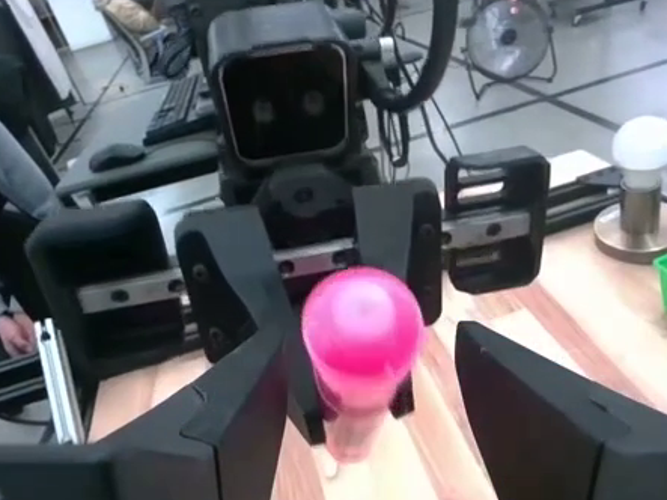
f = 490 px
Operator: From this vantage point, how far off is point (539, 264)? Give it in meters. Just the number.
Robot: 0.200
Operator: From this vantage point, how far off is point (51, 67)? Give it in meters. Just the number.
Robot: 3.618
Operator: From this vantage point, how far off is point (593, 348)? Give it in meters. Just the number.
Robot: 0.478
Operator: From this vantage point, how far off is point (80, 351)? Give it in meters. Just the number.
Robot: 0.176
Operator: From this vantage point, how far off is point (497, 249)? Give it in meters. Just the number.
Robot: 0.204
